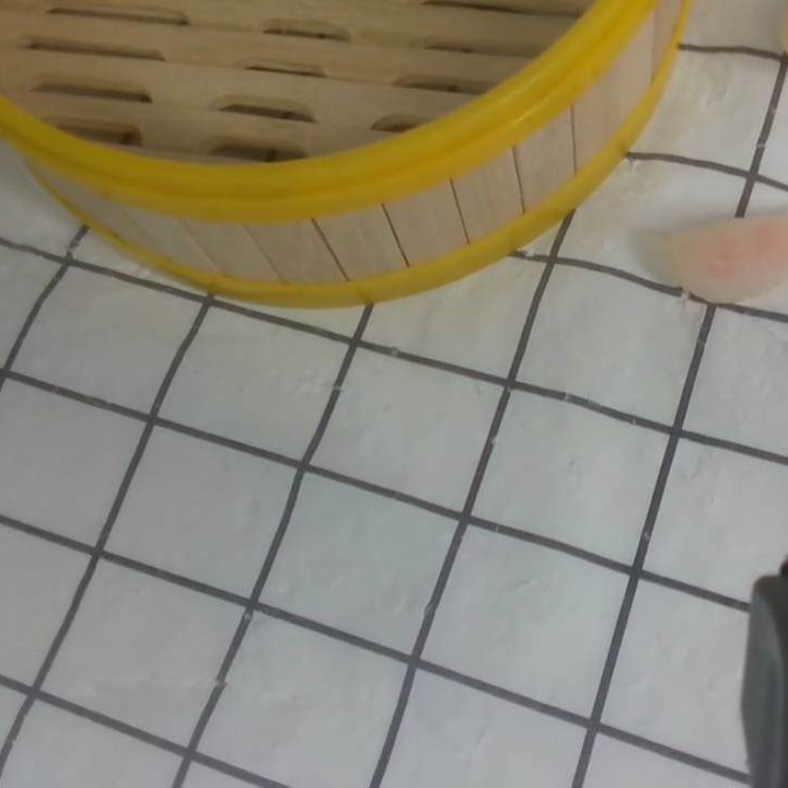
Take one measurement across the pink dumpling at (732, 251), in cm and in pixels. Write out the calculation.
Physical span ≈ 2.3 cm
Edges: (728, 218), (738, 300)
Apparent span = √((738 - 728)² + (300 - 218)²) = 83 px
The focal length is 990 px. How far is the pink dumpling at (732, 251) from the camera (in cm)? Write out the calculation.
Depth = focal length · physical span / apparent span = 990 · 2.3 / 83 = 27.4 cm
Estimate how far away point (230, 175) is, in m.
0.240
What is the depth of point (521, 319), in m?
0.289
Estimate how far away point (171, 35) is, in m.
0.301
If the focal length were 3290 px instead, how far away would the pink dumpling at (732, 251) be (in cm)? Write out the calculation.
Depth = focal length · physical span / apparent span = 3290 · 2.3 / 83 = 91.2 cm
